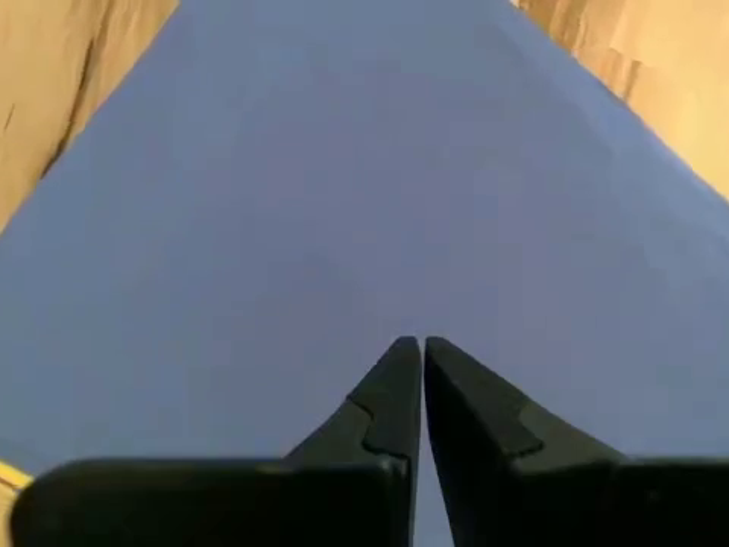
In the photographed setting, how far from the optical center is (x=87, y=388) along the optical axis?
0.589ft

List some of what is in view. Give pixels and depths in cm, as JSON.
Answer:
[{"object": "blue sheet", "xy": [345, 198], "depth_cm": 19.2}]

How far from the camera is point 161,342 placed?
0.183m

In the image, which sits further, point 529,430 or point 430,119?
point 430,119

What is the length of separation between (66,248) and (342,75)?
0.119 meters

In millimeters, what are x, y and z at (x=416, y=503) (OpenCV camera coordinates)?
(22, 94, 199)

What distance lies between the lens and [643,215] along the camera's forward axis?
0.212m

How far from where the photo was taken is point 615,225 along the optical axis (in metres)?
0.210

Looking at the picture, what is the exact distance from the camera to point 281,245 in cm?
18.9

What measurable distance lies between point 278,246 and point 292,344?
1.48 inches

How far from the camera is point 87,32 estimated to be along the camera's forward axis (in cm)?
17.6

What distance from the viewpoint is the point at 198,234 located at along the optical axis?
184mm

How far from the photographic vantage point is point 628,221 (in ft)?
0.691

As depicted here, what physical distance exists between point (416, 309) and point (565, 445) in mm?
138

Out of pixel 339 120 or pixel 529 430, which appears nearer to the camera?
pixel 529 430

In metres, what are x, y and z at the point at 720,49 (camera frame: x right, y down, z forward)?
(0.161, -0.101, 0.216)

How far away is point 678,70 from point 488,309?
5.42 inches
